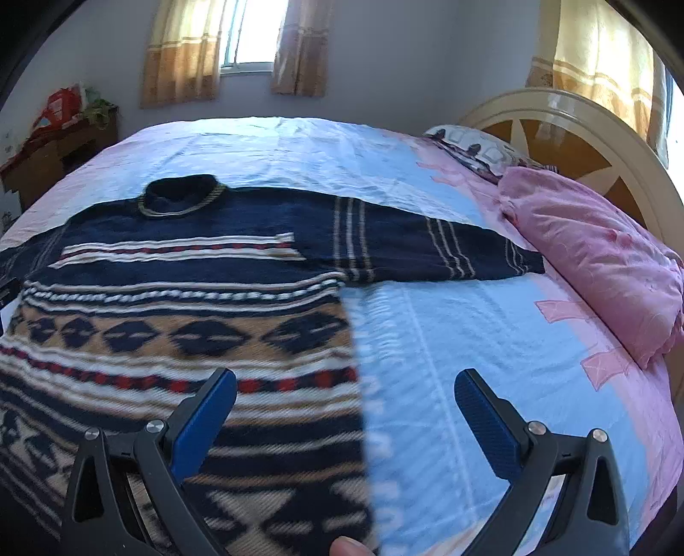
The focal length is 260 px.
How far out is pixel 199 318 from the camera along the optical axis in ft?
0.643

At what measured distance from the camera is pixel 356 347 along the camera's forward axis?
0.210 meters

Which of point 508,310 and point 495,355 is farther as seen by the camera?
point 508,310

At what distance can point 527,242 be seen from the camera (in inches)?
17.71

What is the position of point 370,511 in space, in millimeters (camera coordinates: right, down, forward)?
(14, 122, 110)

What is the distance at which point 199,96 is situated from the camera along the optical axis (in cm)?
135.0

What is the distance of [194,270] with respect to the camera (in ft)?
0.784

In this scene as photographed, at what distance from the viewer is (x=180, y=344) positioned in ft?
0.570

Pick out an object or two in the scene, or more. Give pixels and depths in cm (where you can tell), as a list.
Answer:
- pink quilt [599,257]
- pillow [474,148]: 80.9 cm
- headboard [576,128]

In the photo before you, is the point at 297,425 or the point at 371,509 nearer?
the point at 371,509

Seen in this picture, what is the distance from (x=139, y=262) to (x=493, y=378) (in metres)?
0.391

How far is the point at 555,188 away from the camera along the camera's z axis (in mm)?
418

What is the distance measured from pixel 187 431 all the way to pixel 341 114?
7.210 ft

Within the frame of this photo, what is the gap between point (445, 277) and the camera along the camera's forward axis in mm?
306

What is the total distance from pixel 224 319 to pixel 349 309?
0.111 m

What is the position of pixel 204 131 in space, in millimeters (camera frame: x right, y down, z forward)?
(-484, -562, 690)

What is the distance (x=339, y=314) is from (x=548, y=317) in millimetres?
294

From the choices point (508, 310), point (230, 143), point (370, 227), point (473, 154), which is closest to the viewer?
point (508, 310)
